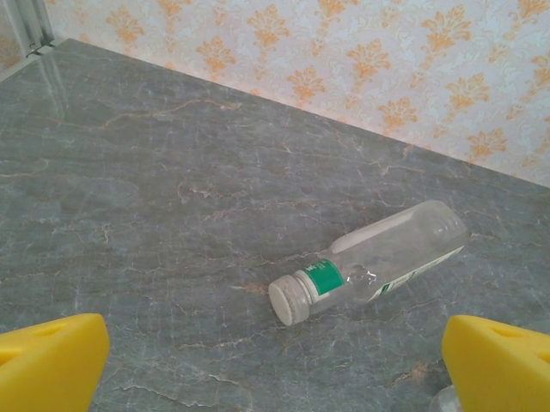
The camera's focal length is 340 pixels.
The camera's distance to the point at (211, 238) comes out to 0.346 m.
Of the point at (256, 196) and the point at (129, 384), the camera is farther from the point at (256, 196).
distance from the point at (321, 311) to the point at (129, 384) is roughly 0.173 m
distance from the point at (339, 201) to the point at (387, 181) is roughly 0.088 m
Seen from the camera, the point at (387, 181) lies further off than the point at (321, 311) by about 0.136 m.
The point at (339, 201) is at a depth of 0.415 m.
The distance from the camera to the point at (77, 189) is 0.350 m.
Straight-line distance, the point at (77, 189) to the point at (256, 196): 0.190 m.
